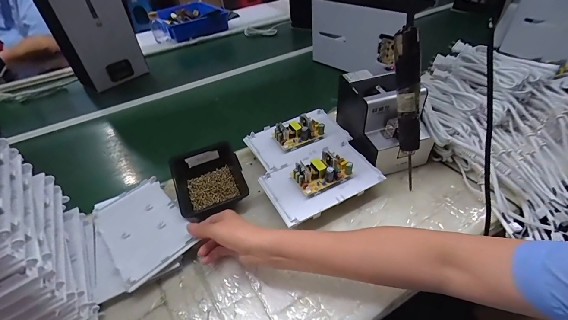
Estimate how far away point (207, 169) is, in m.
0.513
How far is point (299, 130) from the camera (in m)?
0.580
